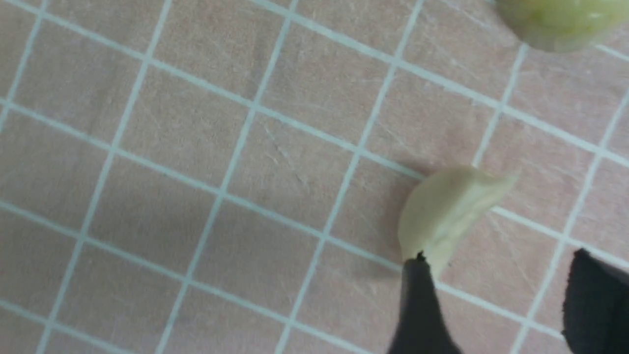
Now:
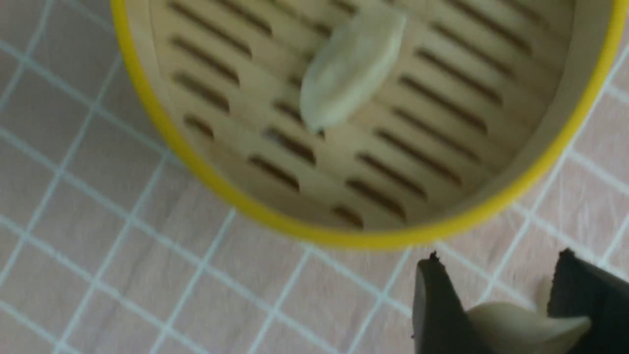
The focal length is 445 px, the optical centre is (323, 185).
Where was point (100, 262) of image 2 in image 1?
out of view
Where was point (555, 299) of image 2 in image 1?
on the gripper
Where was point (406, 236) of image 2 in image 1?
out of view
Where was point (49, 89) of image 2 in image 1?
out of view
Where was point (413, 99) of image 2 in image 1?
out of view
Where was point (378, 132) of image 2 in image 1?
out of view
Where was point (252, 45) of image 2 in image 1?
out of view
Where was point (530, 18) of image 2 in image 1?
out of view
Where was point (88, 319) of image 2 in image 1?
out of view
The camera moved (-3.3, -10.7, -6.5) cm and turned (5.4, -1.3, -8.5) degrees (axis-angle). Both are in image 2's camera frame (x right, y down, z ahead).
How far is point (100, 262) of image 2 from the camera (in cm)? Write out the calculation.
Same point in image 1: out of view, so can't triangulate
Estimated depth ~ 25.8 cm
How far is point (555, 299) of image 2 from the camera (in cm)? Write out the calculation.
Same point in image 1: it moves with the camera, so can't triangulate
Estimated depth ~ 10.6 cm
